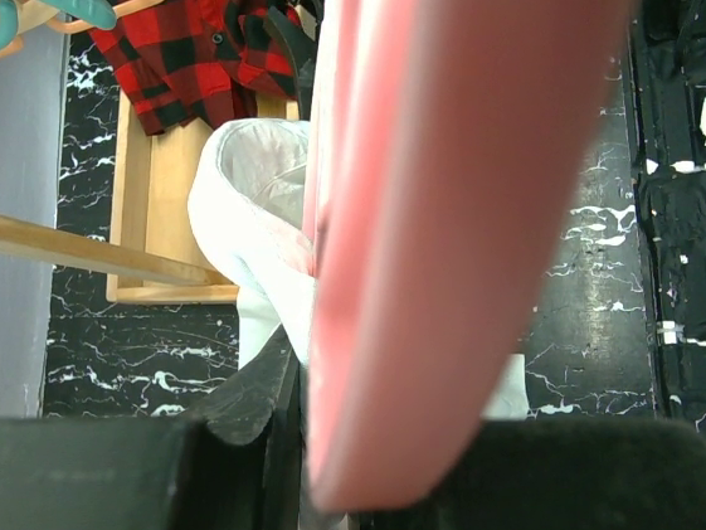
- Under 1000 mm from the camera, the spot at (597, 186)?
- yes
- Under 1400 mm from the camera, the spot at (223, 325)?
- yes
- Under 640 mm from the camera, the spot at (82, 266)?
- yes
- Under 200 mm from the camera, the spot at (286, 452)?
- yes
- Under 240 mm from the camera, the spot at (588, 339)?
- no
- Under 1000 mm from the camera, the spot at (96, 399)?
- yes
